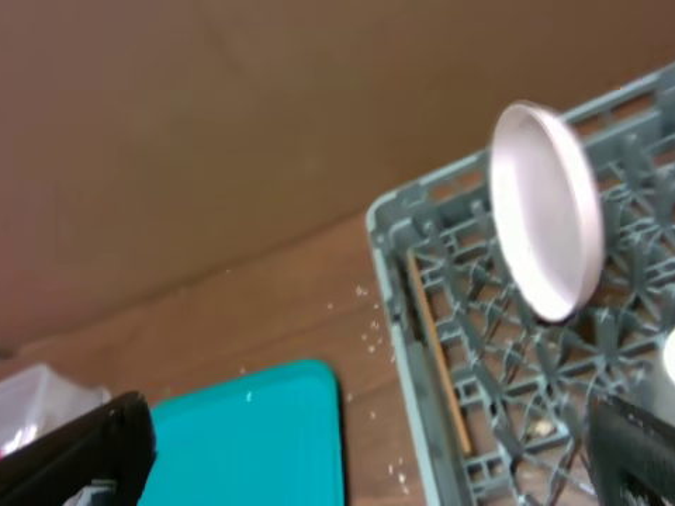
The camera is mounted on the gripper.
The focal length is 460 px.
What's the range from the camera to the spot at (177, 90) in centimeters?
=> 51.3cm
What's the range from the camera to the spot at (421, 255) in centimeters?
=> 54.4cm
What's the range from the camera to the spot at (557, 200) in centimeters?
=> 35.5cm
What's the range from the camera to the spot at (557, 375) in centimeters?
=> 39.0cm
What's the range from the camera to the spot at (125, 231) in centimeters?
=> 68.2cm
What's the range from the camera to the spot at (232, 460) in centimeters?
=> 53.0cm
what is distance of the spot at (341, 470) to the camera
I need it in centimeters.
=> 45.2cm
